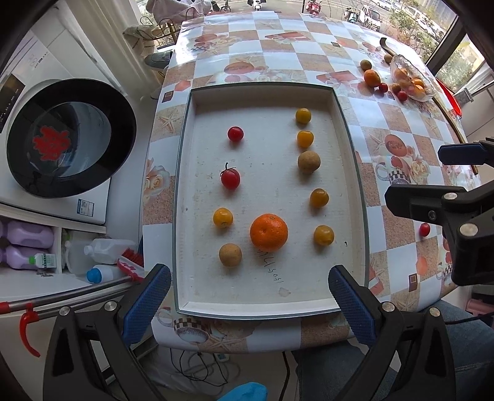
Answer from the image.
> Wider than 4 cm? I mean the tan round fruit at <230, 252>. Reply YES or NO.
NO
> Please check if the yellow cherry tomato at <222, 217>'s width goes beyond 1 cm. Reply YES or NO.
YES
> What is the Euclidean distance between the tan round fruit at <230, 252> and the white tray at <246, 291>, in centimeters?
5.3
